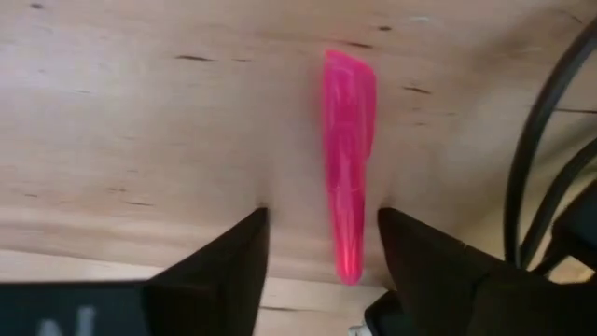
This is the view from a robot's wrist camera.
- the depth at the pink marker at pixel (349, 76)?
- 2.8 inches
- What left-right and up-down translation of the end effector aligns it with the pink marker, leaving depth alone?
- right 0.1 inches, up 2.0 inches
